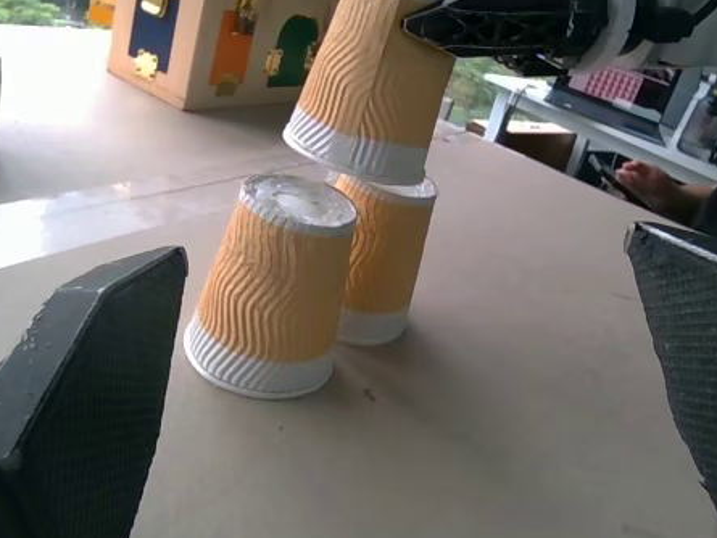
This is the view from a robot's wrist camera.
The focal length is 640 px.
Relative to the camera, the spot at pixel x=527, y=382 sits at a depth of 36.4 cm.
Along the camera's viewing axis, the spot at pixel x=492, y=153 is 79.0 cm out.
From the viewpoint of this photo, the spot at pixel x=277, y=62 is 68.2 cm away.
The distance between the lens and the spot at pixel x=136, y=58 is 64.1 cm.
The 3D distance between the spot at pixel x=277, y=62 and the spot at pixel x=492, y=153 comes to 28.9 cm.
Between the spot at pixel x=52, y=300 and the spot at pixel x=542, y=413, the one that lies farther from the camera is the spot at pixel x=542, y=413.
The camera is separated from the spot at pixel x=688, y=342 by 8.5 cm.
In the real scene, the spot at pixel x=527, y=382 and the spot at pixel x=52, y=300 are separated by 32.3 cm, point to point.
